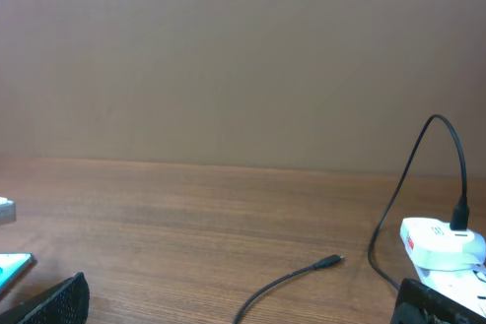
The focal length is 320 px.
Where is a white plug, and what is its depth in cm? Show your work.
Position in the image: (444, 249)
Endpoints: (441, 270), (445, 223)
Apparent size = √((445 − 441)² + (270 − 223)²) = 47 px
Physical size ≈ 5.0 cm
Depth = focal length × physical size / apparent size = 320 × 5.0 / 47 = 34.0 cm
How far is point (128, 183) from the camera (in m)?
0.607
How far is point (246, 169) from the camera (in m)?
0.636
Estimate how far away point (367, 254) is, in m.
0.390
